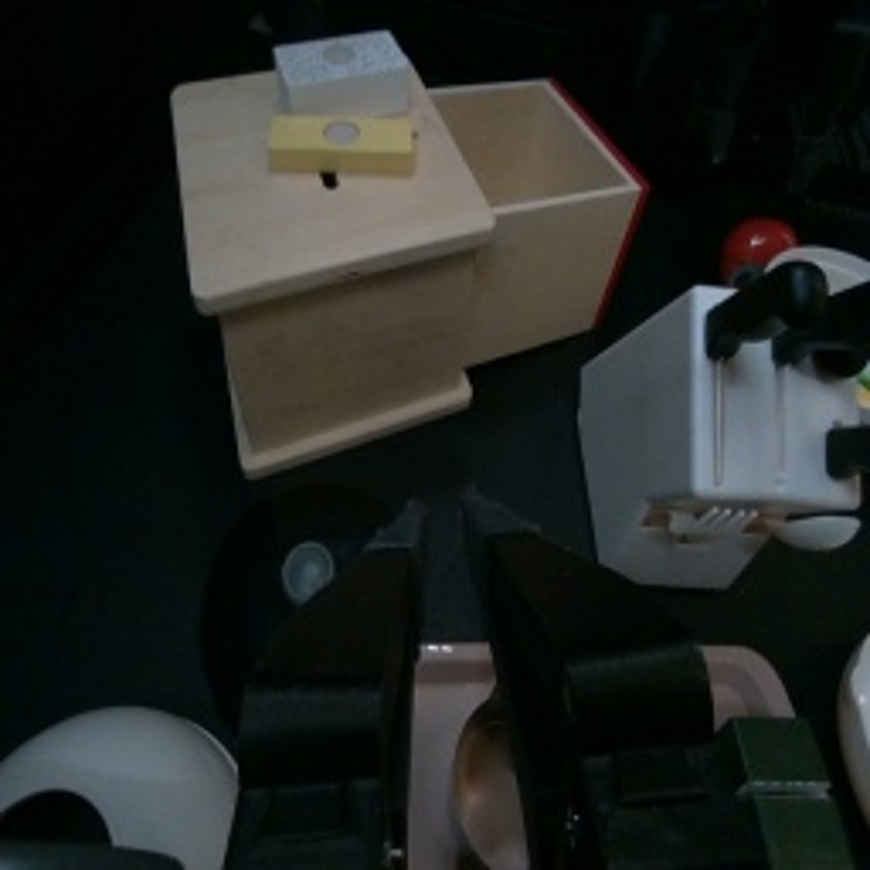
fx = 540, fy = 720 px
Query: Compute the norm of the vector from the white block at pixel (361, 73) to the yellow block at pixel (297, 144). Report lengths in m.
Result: 0.050 m
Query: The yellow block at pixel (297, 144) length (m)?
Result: 0.071 m
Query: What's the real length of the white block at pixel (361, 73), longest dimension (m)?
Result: 0.069 m
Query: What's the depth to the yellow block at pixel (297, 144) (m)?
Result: 0.265 m
